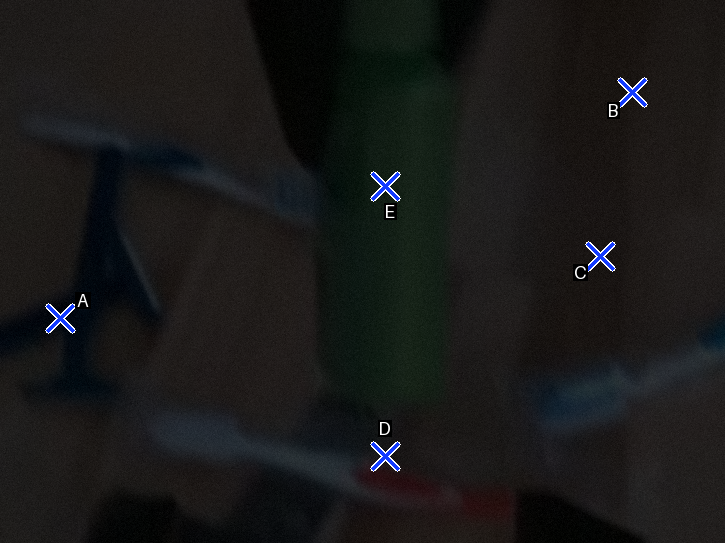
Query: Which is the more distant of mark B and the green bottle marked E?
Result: Mark B lies farther out.
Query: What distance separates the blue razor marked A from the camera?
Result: Roughly 355 millimetres.
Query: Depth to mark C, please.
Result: Roughly 374 millimetres from the viewpoint.
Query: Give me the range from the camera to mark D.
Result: About 324 millimetres.
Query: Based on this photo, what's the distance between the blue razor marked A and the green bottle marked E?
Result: Somewhere around 188 millimetres.
